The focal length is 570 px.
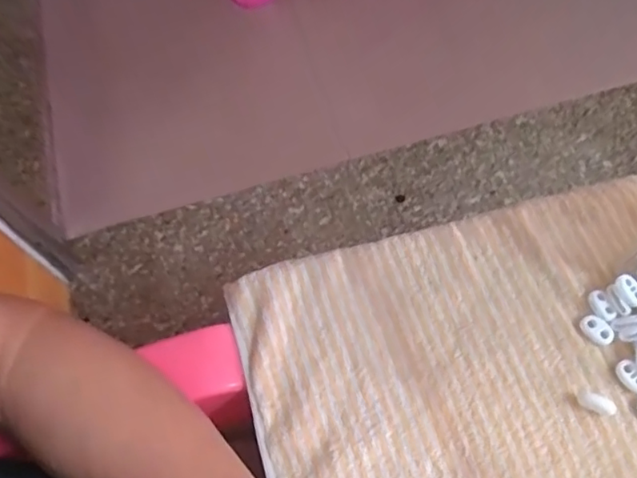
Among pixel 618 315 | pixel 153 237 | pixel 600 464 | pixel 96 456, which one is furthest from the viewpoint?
pixel 153 237

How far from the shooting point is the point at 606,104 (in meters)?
1.090

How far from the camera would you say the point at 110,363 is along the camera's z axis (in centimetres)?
32.6

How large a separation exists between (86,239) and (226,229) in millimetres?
238

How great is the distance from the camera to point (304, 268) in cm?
40.7

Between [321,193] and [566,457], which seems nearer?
[566,457]

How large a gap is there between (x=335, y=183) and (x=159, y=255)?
0.332 meters

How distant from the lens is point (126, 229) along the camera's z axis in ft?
3.312

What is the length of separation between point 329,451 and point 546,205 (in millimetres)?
236

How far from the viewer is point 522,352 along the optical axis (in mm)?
365

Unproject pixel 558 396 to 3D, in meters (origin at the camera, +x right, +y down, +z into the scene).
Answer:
(0.152, 0.100, 0.349)

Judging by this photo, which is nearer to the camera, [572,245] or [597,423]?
[597,423]

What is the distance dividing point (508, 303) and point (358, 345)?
107mm

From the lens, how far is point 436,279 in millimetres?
395

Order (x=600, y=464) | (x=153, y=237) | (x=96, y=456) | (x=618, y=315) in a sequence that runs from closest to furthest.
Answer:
(x=96, y=456), (x=600, y=464), (x=618, y=315), (x=153, y=237)

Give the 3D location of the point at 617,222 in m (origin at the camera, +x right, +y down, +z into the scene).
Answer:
(0.210, -0.011, 0.392)

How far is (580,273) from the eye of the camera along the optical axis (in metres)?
0.386

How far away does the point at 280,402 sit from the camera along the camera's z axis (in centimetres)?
36.2

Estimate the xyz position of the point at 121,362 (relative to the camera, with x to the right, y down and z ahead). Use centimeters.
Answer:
(-11.1, 7.0, 32.8)

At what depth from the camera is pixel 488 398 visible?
0.353 metres

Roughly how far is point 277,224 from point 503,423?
0.707 metres

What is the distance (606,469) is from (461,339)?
0.115 m

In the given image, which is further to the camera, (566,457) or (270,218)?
(270,218)
